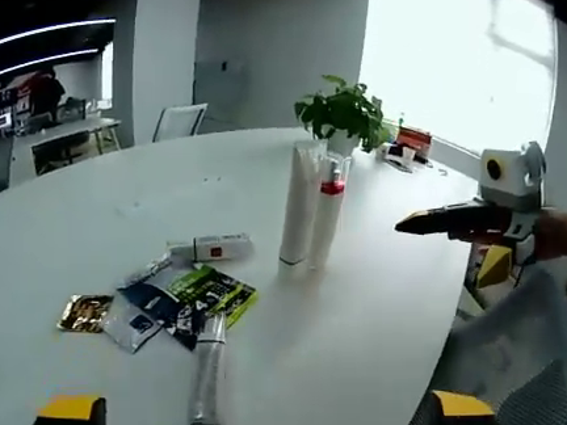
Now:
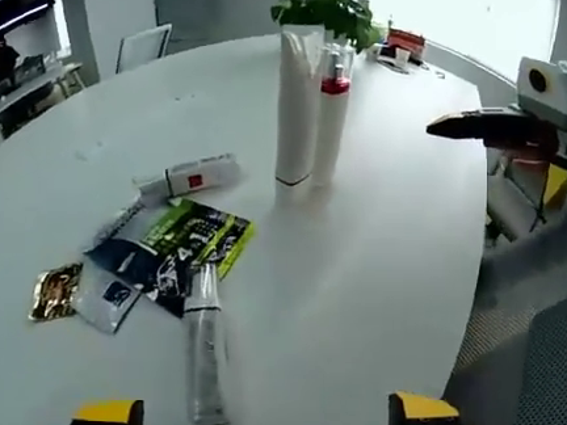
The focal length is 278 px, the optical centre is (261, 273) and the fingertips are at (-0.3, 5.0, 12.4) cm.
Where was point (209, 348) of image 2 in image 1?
[214, 368]
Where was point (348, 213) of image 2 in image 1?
[336, 291]
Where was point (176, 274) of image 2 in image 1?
[191, 320]
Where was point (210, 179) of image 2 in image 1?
[228, 252]
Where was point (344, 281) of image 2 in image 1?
[328, 343]
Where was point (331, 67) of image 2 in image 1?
[330, 172]
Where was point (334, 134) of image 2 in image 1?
[328, 227]
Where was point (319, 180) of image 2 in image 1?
[313, 264]
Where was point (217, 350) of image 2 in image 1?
[218, 372]
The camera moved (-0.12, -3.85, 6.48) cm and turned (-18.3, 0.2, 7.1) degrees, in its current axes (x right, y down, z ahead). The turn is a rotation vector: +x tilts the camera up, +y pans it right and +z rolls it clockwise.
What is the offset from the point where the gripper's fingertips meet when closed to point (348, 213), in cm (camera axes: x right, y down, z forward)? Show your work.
In image 1: (336, 291)
Lens distortion: too large to triangulate
Depth by eye ≈ 29.1 cm
Right of the camera ≈ 9.7 cm
Down from the camera ≈ -6.6 cm
From the fingertips = (right, down, depth) − fingertips = (9.7, -6.6, 29.1) − (-0.3, 5.0, 12.4) = (10.0, -11.6, 16.7) cm
Would the fingertips close on that exact spot? no
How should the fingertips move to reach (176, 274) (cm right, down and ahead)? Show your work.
In image 1: (191, 320)
Lens distortion: small
With the camera's turn undone = (191, 320) rotated by (18.3, -0.2, -7.1) degrees = (191, 239)
Disparity in y = 239 − 274 = -35 px
Pixels from centre = 239 − 273 = -34 px
Depth = (focal length × move down − pixels from centre × move ahead) / disparity = (278 × (-3.85) − (-34) × 6.48) / (-35) = (-1070.3 − (-220.32)) / (-35) = -849.98 / (-35) = 24.3 cm
Right of the camera ≈ -7.7 cm
Down from the camera ≈ 0.2 cm
From the fingertips = (right, down, depth) − fingertips = (-7.7, 0.2, 24.3) − (-0.3, 5.0, 12.4) = (-7.4, -4.8, 11.9) cm
Would the fingertips close on that exact spot? no
